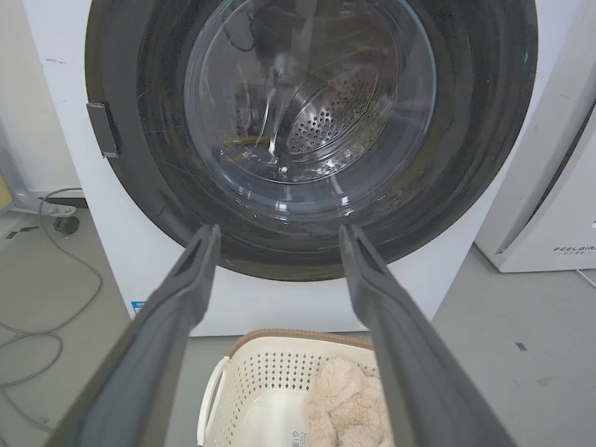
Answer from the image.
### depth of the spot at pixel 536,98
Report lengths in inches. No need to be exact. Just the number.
15

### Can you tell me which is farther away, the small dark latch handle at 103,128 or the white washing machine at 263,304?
white washing machine

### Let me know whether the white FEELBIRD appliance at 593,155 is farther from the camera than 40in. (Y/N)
N

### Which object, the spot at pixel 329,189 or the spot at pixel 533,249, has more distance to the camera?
spot at pixel 533,249

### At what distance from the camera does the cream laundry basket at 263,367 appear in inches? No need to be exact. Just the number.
21

